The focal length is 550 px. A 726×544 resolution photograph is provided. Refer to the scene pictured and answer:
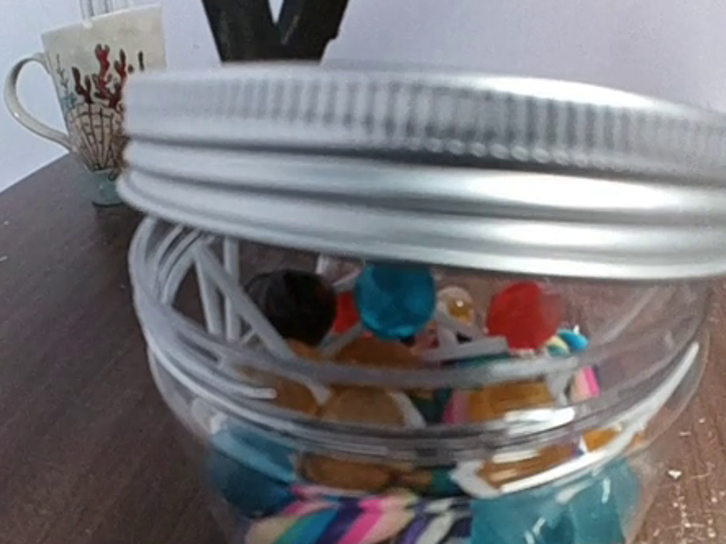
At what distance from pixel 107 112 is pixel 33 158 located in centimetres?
29.0

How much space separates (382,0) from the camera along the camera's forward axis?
562 millimetres

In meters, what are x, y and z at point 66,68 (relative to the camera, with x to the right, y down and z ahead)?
(-0.206, -0.145, 0.331)

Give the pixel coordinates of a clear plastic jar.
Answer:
(421, 453)

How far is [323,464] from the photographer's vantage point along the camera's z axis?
65 millimetres

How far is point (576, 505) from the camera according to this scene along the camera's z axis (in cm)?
6.3

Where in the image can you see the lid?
(453, 156)

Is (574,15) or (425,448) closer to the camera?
(425,448)

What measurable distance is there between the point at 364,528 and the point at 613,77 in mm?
597

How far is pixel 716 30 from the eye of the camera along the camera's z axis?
1.564 ft

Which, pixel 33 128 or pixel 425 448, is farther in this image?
pixel 33 128

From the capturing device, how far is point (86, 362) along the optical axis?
0.22 m

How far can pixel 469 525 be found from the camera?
6.2cm

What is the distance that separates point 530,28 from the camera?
53.7 cm

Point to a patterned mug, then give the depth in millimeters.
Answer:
(92,81), 336 millimeters

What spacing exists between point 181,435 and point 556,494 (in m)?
0.14

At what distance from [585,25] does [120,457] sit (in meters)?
0.58

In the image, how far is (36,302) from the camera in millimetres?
268

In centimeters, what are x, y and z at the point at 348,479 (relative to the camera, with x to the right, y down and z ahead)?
(-0.2, 2.5, 6.5)

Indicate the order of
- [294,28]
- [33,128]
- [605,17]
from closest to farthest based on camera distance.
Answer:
[294,28]
[33,128]
[605,17]
